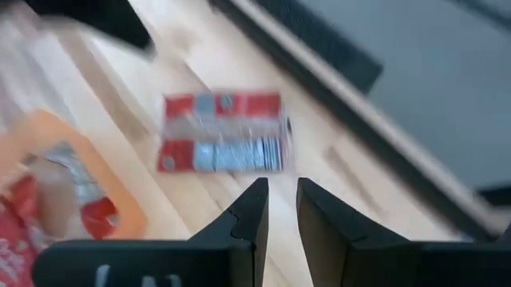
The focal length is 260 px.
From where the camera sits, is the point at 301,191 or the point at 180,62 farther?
the point at 180,62

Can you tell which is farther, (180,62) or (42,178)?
(180,62)

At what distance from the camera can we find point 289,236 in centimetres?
29.8

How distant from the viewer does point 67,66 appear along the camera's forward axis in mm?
402

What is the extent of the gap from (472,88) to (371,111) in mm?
1370

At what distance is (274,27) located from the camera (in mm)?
376

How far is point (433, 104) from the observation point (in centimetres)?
128.5

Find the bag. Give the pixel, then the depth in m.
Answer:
(223, 131), 0.343 m

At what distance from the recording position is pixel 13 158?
0.326 meters

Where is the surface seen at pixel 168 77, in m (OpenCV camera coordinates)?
(-0.132, -0.101, 0.378)

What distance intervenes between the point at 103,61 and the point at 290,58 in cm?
28.5

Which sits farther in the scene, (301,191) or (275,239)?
(275,239)

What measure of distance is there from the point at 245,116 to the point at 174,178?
0.396 feet

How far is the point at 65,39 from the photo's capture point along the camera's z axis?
42.1cm

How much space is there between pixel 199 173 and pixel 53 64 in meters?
0.305

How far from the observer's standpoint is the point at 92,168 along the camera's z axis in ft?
1.042

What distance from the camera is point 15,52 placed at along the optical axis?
421 mm

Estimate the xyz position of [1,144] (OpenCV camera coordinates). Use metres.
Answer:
(-0.308, -0.002, 0.310)
